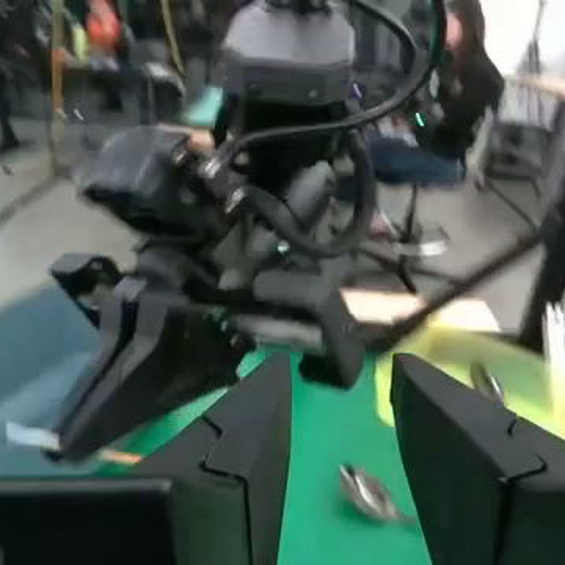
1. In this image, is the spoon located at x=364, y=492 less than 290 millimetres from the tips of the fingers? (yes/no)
No
